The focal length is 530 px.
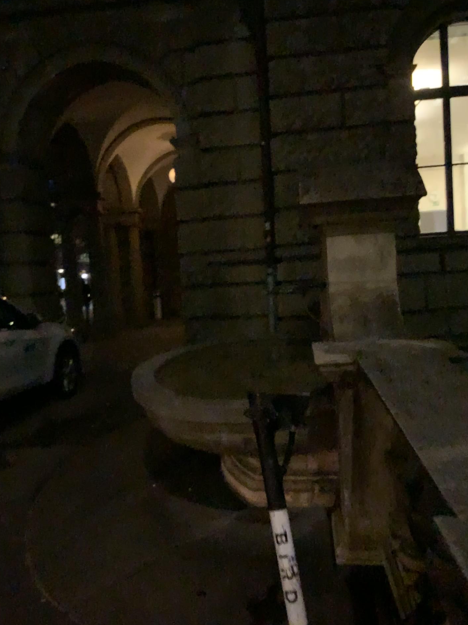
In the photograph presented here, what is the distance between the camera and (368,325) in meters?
3.12

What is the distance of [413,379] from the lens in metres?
1.87

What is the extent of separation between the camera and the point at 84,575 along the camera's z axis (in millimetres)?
2684

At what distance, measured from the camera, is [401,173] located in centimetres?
328

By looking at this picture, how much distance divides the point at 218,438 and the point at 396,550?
3.25ft

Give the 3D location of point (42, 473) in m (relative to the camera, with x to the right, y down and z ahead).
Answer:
(-1.48, 1.25, 4.13)

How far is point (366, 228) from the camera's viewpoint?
10.5ft

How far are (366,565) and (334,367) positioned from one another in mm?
914

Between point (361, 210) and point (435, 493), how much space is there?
71.6 inches

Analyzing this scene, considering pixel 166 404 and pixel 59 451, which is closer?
pixel 166 404

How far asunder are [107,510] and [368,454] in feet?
5.98

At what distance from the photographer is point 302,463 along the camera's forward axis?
10.8ft

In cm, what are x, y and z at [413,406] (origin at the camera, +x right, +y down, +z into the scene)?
(53, 28, 156)

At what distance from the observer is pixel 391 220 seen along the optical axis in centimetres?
316

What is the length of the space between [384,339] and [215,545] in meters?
1.43

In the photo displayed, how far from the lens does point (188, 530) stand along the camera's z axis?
3094 mm

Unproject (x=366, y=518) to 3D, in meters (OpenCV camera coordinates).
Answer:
(0.61, 0.94, 2.45)

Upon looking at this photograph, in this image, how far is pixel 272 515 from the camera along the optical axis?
4.48ft

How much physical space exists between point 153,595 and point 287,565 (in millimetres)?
1384
